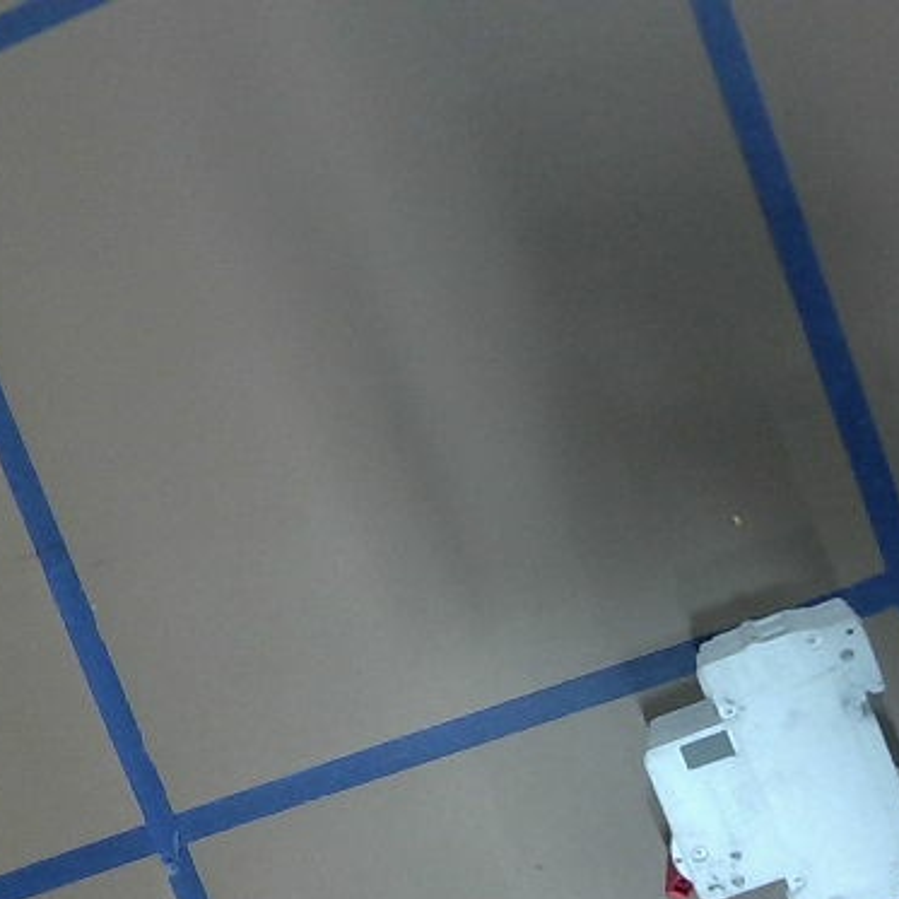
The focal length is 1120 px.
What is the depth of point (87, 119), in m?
0.324
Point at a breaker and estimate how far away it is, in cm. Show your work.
Pixel: (798, 772)
Edge pixels: (665, 825), (883, 740)
Apparent span = √((883 - 665)² + (825 - 740)²) = 234 px
Real span ≈ 6.1 cm
Distance = focal length · real span / apparent span = 1120 · 6.1 / 234 = 29.2 cm
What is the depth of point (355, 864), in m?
0.341
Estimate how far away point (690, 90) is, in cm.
30.8
